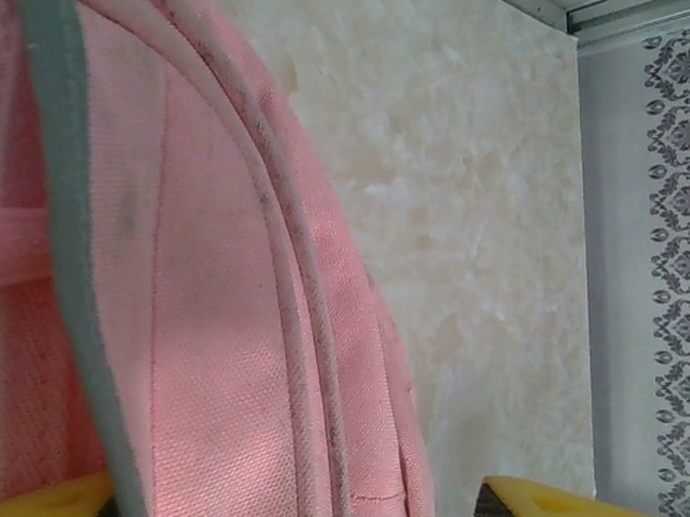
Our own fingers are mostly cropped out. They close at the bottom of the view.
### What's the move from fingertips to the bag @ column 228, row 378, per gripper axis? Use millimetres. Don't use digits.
fifteen millimetres to the left, then eleven millimetres up, then twenty millimetres forward

